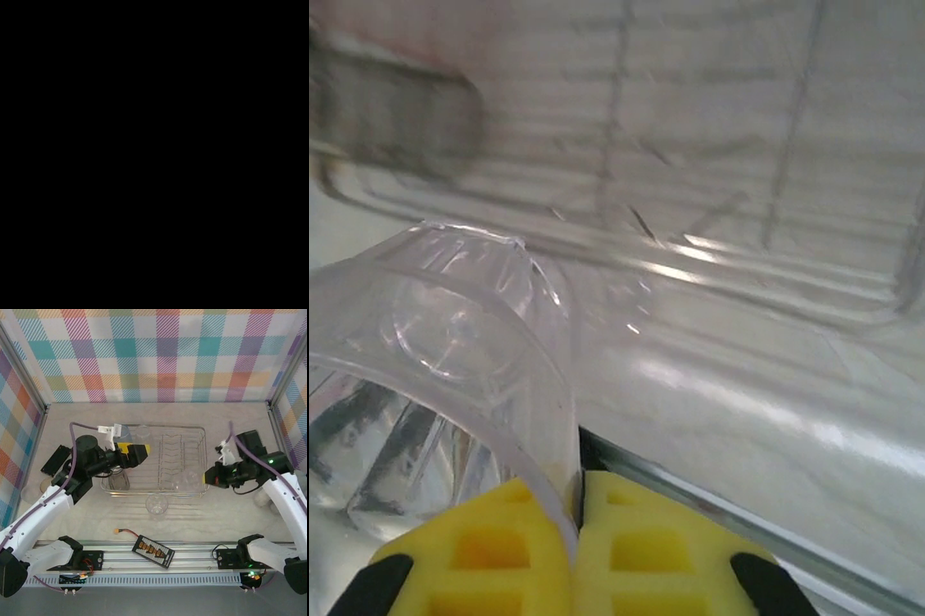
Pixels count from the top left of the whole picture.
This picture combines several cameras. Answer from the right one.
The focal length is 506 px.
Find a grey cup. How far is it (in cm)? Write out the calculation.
Location: (376, 116)
Edge pixels: (354, 162), (379, 57)
Size in the image = sqrt((379 - 354)**2 + (162 - 57)**2) = 108 px
Actual size ~ 7.2 cm
Depth = focal length * actual size / size in the image = 506 * 7.2 / 108 = 33.7 cm
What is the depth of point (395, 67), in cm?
34.7
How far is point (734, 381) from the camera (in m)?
0.31
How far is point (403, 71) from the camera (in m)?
0.35
